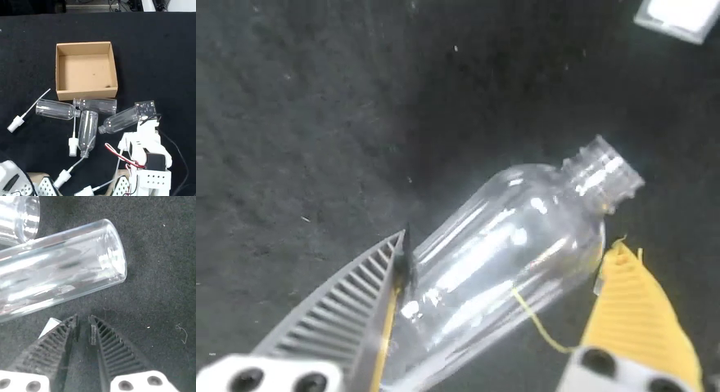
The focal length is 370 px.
Comparing the spot at pixel column 276, row 262 and the spot at pixel column 415, row 103, the more distant object is the spot at pixel column 276, row 262.
Comparing the spot at pixel column 297, row 205 and the spot at pixel column 352, row 280, the more distant object is the spot at pixel column 297, row 205.
The spot at pixel column 335, row 61 is at a depth of 13.4 cm.
The depth of the spot at pixel column 391, row 243 is 12.1 cm.
Along the camera's viewing axis, the spot at pixel column 687, row 124 is 12.0 cm out.
